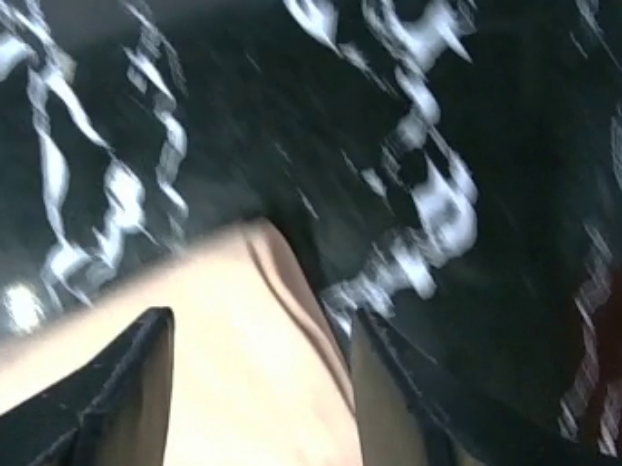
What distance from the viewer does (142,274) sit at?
0.801 ft

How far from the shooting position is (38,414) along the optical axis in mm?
88

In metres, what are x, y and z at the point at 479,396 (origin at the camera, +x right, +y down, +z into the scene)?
(0.023, 0.022, 0.098)

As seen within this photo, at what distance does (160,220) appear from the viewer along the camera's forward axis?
239 mm

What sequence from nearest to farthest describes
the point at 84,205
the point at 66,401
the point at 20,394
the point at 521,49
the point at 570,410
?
the point at 66,401 → the point at 521,49 → the point at 570,410 → the point at 84,205 → the point at 20,394

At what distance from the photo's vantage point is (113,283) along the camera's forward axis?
24.8 centimetres

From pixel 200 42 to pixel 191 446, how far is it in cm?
14.2

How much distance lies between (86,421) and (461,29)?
0.528 feet

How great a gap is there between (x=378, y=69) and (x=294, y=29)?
2.8 centimetres

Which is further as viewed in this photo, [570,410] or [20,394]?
[20,394]

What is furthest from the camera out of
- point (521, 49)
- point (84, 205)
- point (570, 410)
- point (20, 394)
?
point (20, 394)

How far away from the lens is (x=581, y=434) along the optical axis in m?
0.224

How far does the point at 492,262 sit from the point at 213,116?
9.8 centimetres

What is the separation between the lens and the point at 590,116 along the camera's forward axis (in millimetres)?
204

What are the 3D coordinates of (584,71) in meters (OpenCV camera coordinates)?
(0.076, -0.045, 0.201)

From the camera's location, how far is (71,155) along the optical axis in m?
0.241

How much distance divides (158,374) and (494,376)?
131mm

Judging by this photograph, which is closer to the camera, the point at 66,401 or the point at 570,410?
the point at 66,401

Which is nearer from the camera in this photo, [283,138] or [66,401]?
[66,401]

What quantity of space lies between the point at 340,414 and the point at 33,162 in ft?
0.451

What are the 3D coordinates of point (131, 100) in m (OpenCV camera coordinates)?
(-0.060, -0.044, 0.232)

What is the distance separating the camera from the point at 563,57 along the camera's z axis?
0.662 ft

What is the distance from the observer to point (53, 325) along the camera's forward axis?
25.7 cm
